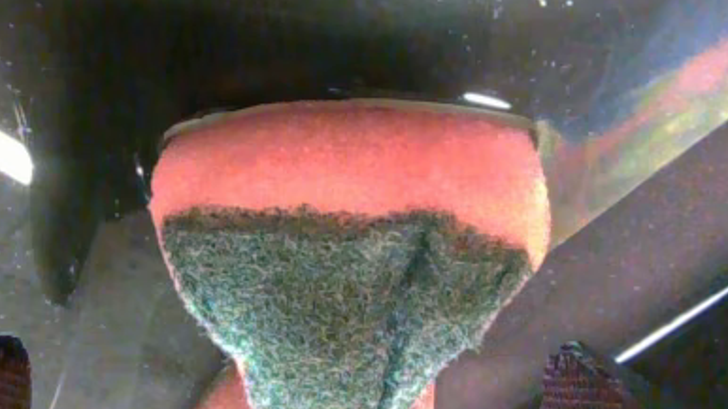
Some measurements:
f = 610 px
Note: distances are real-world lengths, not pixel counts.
[request] Distance of the spot at pixel 593,244 relative to the spot at pixel 476,296?
[reply] 1.8 inches
[request] Which lies at a shorter distance from the camera: the spot at pixel 272,40 or the spot at pixel 593,244?
[reply] The spot at pixel 272,40
[request] By what amount is the spot at pixel 4,266 deeper than the spot at pixel 476,296?
[reply] 0.9 inches
[request] Report the depth value at the spot at pixel 281,362.
[reply] 2.9 inches
[request] How far are the spot at pixel 4,266 and the spot at pixel 168,125 from each other?
[reply] 1.5 inches
[request] Report the depth value at the spot at pixel 696,140.
[reply] 4.0 inches
